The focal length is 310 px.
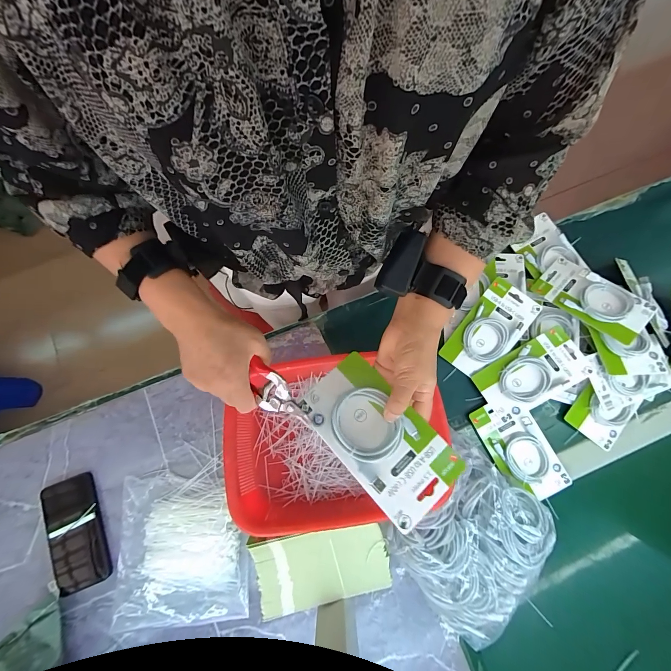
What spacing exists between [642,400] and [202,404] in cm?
80.3

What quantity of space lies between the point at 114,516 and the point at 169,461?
0.379ft

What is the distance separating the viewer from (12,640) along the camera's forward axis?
17.81 inches

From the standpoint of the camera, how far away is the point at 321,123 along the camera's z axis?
191 mm

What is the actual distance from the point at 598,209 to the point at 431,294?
0.626 meters

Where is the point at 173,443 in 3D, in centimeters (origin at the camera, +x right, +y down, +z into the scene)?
(-28.7, 19.1, 55.2)

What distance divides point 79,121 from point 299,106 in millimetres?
141

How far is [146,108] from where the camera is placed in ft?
0.547

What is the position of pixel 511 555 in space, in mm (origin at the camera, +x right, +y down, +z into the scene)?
(260, 325, 461)

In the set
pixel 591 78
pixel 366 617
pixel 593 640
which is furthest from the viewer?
pixel 593 640

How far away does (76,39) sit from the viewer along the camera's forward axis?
14.6 cm

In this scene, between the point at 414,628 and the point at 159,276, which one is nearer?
the point at 159,276

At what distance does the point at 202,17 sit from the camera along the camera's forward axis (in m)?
0.139

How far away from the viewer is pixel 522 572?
455 mm

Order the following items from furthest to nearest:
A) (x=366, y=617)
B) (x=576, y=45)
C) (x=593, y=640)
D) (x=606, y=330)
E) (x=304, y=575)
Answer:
(x=593, y=640) > (x=606, y=330) > (x=366, y=617) > (x=304, y=575) > (x=576, y=45)

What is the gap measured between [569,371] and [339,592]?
0.511 meters

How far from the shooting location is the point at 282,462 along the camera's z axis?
527 mm

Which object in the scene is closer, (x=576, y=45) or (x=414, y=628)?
(x=576, y=45)

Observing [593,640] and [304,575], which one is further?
[593,640]

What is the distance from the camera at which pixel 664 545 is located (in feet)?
2.285

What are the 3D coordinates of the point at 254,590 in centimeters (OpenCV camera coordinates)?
(-13.1, 41.2, 50.4)

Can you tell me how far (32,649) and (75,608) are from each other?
56 mm

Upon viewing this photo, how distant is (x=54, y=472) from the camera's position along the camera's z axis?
0.534m
